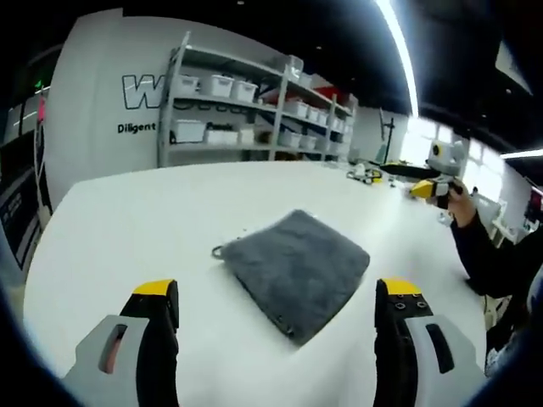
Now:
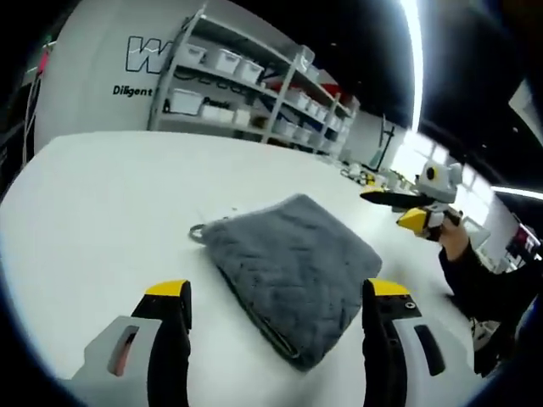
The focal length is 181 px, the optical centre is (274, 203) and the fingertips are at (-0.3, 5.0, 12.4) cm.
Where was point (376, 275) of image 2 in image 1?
[363, 267]
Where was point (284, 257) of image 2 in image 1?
[282, 262]
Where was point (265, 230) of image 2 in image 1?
[268, 244]
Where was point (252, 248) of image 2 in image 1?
[258, 259]
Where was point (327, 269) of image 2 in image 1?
[317, 266]
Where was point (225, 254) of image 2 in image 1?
[238, 266]
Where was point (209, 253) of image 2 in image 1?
[228, 267]
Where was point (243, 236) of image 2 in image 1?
[249, 251]
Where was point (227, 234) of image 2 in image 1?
[238, 251]
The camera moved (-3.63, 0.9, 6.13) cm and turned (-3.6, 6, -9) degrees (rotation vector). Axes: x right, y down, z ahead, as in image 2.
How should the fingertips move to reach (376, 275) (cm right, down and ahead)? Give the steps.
Same point in image 1: (363, 267)
Lens distortion: too large to triangulate
Depth: about 19.9 cm
Right of the camera: about 13.5 cm
Down from the camera: about 9.5 cm
From the fingertips = (right, down, depth) - fingertips = (13.5, 9.5, 19.9) - (-0.3, 5.0, 12.4) = (13.8, 4.5, 7.5) cm
Would closing now pinch that exact spot? no
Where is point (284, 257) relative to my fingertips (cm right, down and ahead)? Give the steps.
Same point in image 1: (282, 262)
Lens distortion: small
Corrected for the turn = (282, 262) rotated by (3.6, -6, 9) degrees = (255, 249)
Parallax in x = 255 - 284 = -29 px
Pixels from centre = 255 - 274 = -19 px
Depth = (focal length * move right - pixels from centre * move ahead) / parallax = (181 * (-3.63) - (-19) * 6.13) / (-29) = (-657.03 - (-116.47)) / (-29) = -540.56 / (-29) = 18.6 cm
Right of the camera: about 1.1 cm
Down from the camera: about 5.8 cm
From the fingertips = (right, down, depth) - fingertips = (1.1, 5.8, 18.6) - (-0.3, 5.0, 12.4) = (1.4, 0.8, 6.2) cm
Would closing now pinch that exact spot? no
